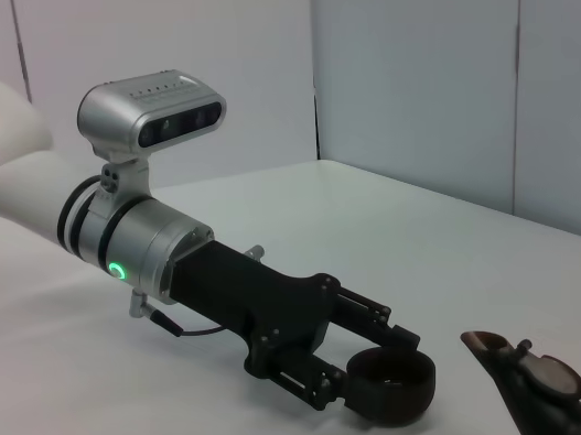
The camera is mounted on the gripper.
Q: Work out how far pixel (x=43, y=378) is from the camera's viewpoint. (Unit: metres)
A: 0.462 m, roughly.
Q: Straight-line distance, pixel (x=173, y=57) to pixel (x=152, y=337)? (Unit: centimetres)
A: The distance is about 50.7 cm.
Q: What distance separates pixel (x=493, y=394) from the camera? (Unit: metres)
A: 0.405 m or so.
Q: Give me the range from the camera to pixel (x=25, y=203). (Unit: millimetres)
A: Somewhere near 447 mm.
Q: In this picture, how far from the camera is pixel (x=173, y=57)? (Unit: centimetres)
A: About 90.9 cm.
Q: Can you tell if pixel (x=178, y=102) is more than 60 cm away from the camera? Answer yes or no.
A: No
